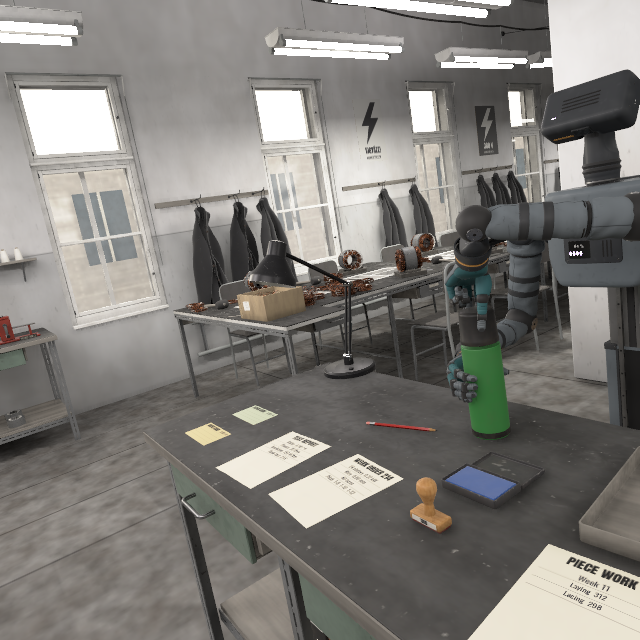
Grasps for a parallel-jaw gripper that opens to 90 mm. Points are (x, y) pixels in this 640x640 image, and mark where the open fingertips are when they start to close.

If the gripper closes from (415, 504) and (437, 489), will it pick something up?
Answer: Yes

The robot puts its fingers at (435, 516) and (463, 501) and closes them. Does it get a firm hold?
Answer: No

